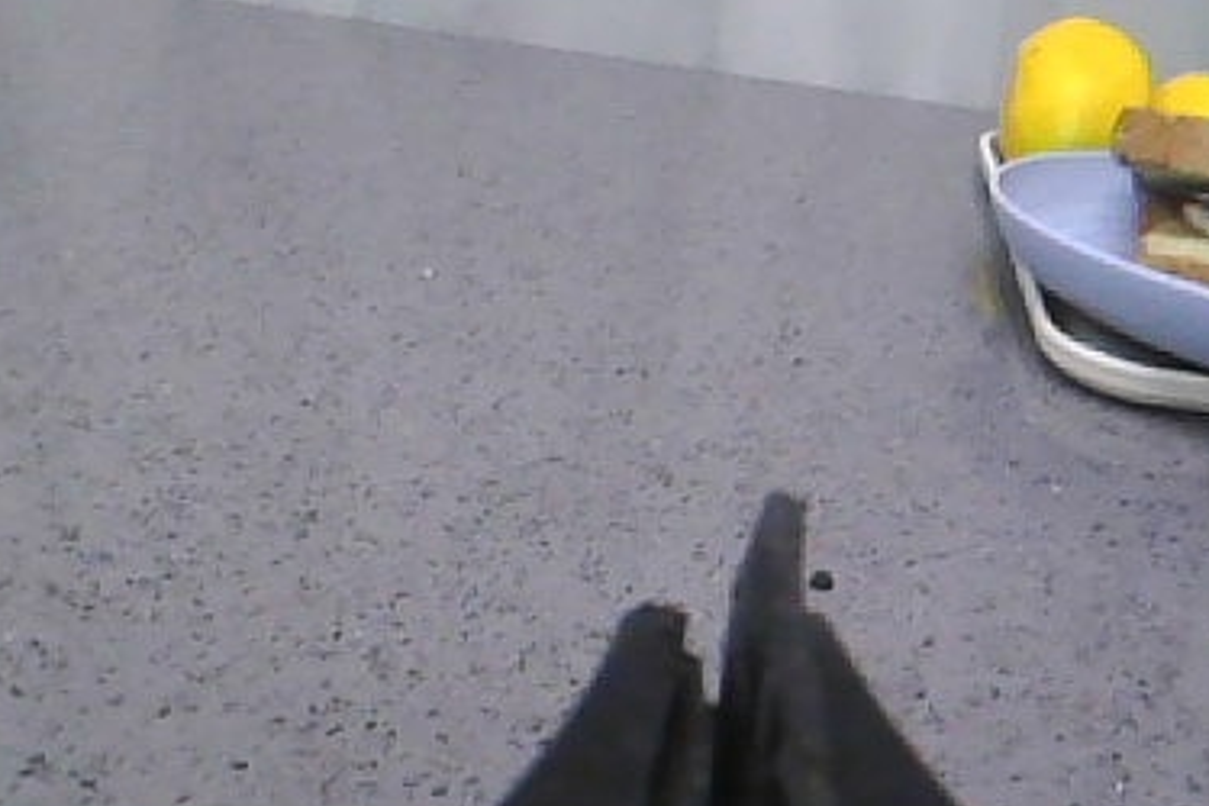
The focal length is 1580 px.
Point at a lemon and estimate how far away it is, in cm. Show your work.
Location: (1078, 72)
Edge pixels: (1007, 87), (1149, 87)
Span in pixels = 1149 - 1007 = 142 px
Actual span: about 5.7 cm
Depth = focal length * actual span / span in pixels = 1580 * 5.7 / 142 = 63.4 cm
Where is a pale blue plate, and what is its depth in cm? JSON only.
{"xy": [1094, 191], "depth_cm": 59.3}
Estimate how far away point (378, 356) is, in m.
0.444
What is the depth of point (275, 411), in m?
0.406
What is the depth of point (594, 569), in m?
0.355
